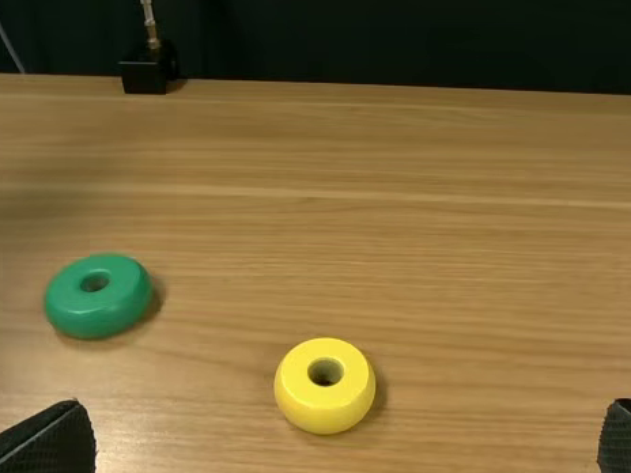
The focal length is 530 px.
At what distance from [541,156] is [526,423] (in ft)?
0.931

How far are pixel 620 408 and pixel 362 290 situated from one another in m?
0.245

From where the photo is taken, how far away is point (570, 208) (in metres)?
0.397

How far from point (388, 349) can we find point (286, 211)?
0.149m

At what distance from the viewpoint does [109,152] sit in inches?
18.70

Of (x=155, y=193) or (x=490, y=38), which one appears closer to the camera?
(x=155, y=193)

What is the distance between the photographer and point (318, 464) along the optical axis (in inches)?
9.35

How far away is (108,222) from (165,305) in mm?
105

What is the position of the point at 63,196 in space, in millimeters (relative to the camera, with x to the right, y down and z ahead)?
(-195, -31, 418)

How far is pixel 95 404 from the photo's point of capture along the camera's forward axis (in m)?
0.266

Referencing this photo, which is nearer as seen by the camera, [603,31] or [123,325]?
[123,325]

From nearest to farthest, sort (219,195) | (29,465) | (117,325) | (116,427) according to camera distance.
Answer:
(29,465)
(116,427)
(117,325)
(219,195)

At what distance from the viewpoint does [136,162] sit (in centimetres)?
46.1

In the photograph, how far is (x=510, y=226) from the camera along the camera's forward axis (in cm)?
38.0

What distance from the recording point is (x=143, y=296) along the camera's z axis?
1.006 ft

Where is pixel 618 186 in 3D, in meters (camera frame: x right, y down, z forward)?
(0.249, -0.041, 0.420)

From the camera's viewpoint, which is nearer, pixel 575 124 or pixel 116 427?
pixel 116 427

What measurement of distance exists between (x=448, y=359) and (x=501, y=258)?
0.100 meters

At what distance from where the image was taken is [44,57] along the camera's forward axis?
2.392ft

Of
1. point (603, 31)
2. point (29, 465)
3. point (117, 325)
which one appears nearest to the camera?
point (29, 465)

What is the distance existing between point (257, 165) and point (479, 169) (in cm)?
18.9

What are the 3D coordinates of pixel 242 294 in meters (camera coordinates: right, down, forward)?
(-0.044, 0.036, 0.327)

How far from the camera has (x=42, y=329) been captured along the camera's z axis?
307mm
